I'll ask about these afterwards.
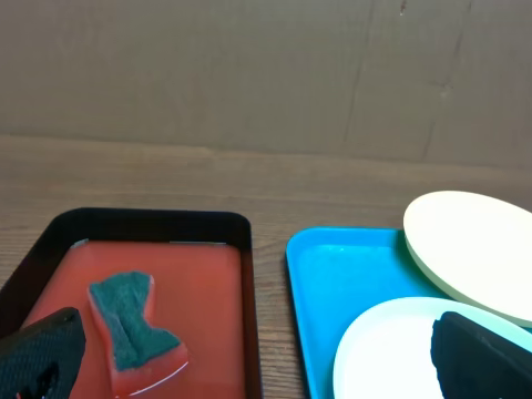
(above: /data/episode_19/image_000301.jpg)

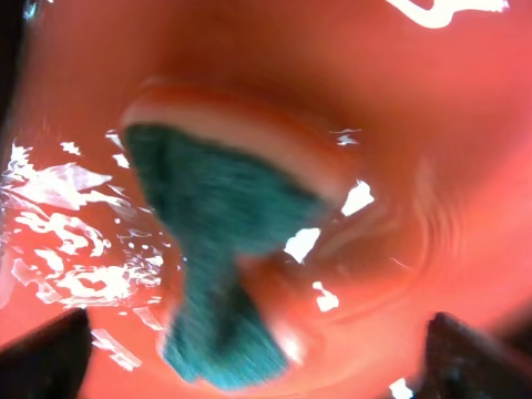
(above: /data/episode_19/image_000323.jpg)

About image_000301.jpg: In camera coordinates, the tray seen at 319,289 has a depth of 13.2 inches.
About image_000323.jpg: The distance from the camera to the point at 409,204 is 4.3 inches.
